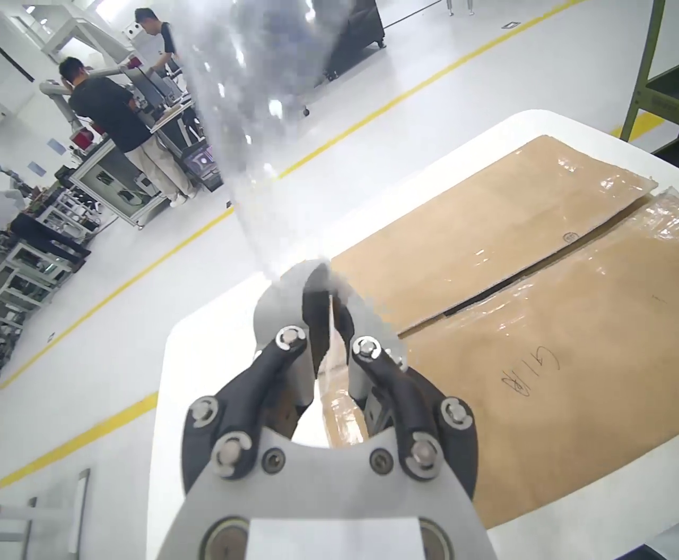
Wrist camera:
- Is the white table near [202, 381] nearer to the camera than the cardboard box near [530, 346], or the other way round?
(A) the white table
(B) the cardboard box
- B
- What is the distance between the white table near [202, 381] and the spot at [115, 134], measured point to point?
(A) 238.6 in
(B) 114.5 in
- B
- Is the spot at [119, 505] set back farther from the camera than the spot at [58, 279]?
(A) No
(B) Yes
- A
